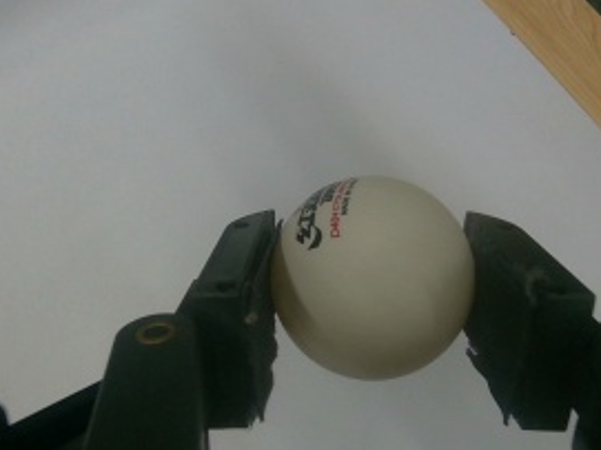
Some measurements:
Camera-wise, point (433, 182) or point (3, 371), which is closer?
Point (3, 371) is in front.
Estimate, in the real 3D scene, the distance from point (58, 107) to point (3, 371).
Straight line: 15.0 cm.
I want to know how far point (80, 100) is from the camera.
Roughly 29.4 cm.
How far does the camera sit from point (174, 191)?
Looks like 28.4 cm.
I need the actual distance from point (174, 191) to point (178, 176), not the on-screen one.
They're about 1.0 cm apart.
How far does the camera sit from point (426, 406)?
Approximately 26.4 cm.
How far is point (80, 100) to point (426, 406)?
Roughly 26.9 cm.
Estimate the camera's range to point (178, 176).
Approximately 28.6 cm.
